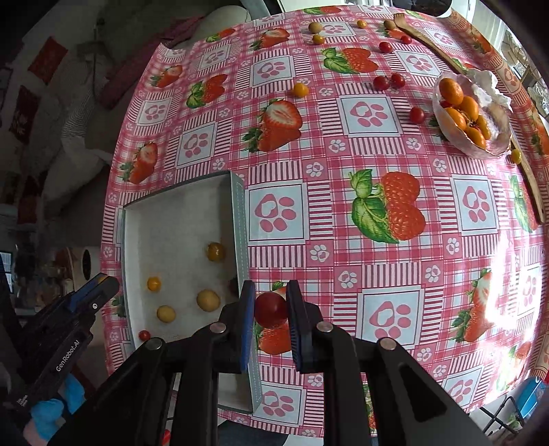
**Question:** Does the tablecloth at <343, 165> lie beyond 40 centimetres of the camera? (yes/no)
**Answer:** no

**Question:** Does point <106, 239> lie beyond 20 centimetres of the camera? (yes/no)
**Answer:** yes

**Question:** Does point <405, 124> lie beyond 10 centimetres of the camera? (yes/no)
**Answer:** yes

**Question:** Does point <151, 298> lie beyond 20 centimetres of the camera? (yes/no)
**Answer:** yes

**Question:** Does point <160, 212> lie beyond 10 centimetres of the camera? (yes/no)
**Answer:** yes

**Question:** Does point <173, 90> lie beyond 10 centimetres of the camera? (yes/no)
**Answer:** yes

